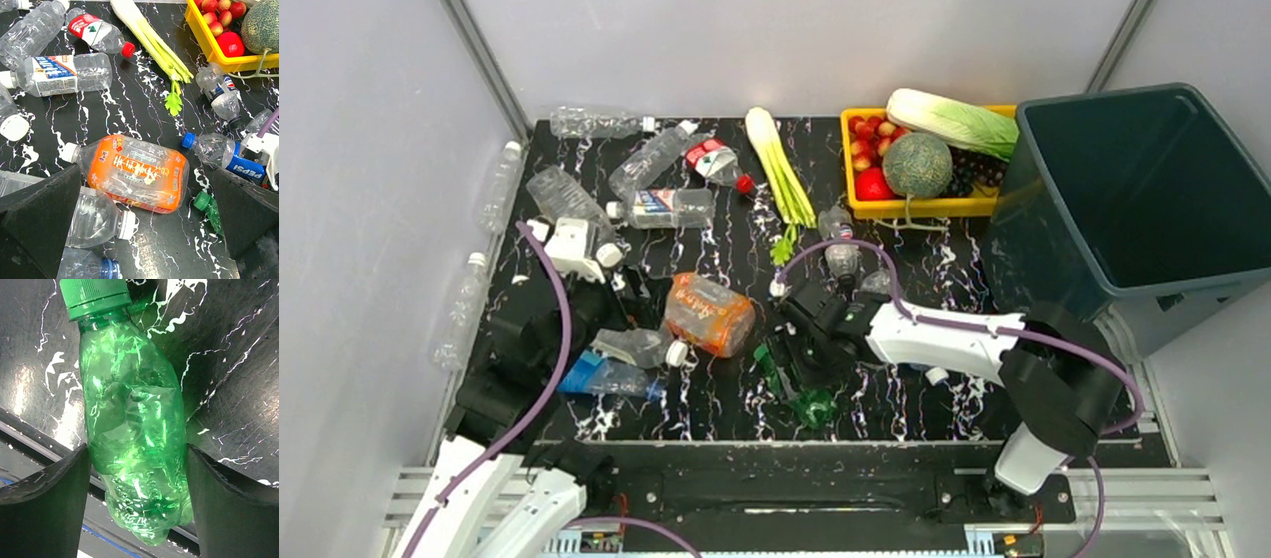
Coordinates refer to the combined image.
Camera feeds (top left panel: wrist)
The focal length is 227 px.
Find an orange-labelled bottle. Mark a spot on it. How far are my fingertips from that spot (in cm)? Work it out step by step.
Where the fingertips would meet: at (145, 171), depth: about 14.9 cm
Orange-labelled bottle: at (133, 171), depth: about 33.9 cm
Forward = object depth - fingertip depth = 33.9 - 14.9 = 19.0 cm
Right of the fingertips: about -2.1 cm
Down from the fingertips: about 2.6 cm
Total distance = sqrt(forward^2 + right^2 + down^2) = sqrt(19.0^2 + (-2.1)^2 + 2.6^2) = 19.3 cm
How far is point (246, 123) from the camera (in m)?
0.53
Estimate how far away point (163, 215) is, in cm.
39.6
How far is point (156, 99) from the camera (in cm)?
50.0
